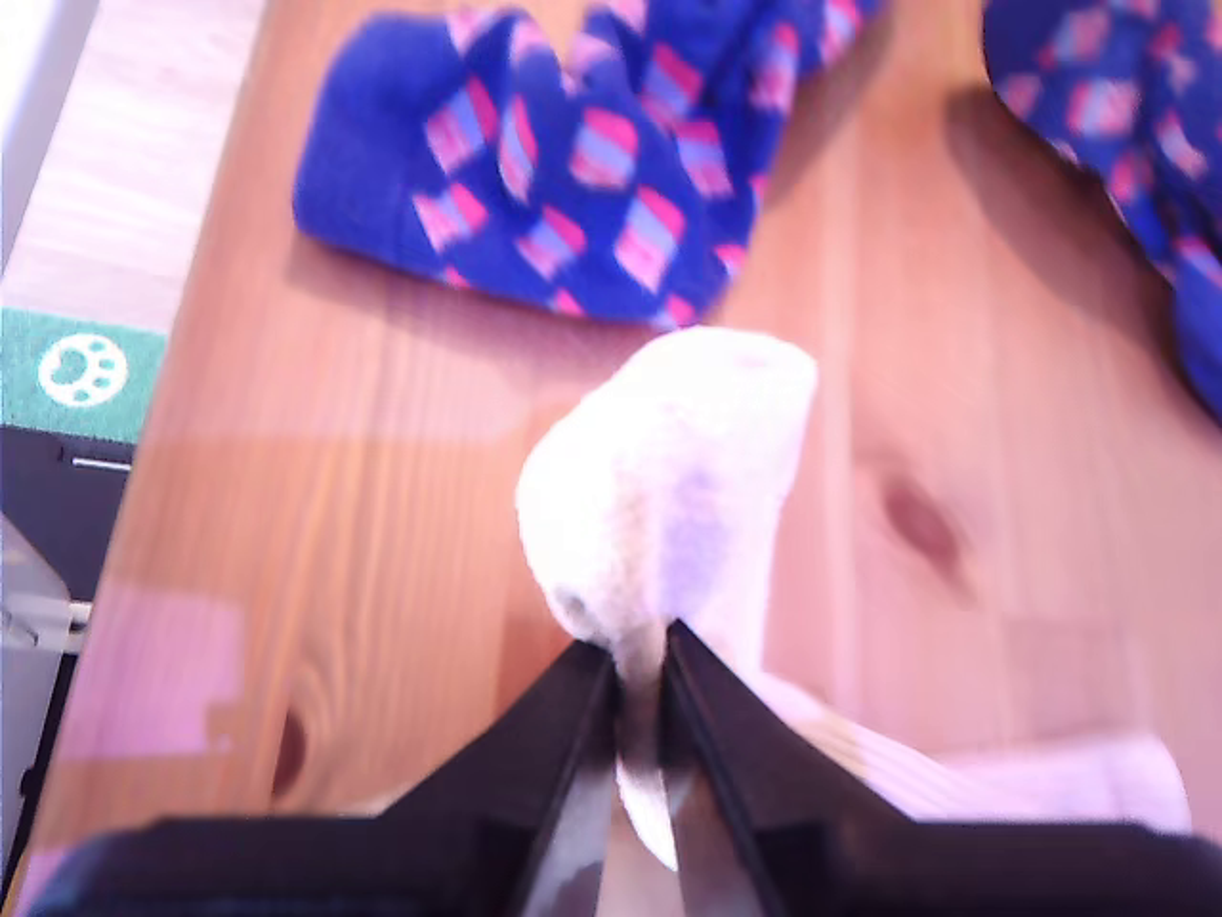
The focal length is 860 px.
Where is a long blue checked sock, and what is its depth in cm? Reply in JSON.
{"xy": [592, 190], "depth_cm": 21.3}
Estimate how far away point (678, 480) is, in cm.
12.6
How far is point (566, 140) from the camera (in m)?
0.21
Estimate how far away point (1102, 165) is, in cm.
29.0
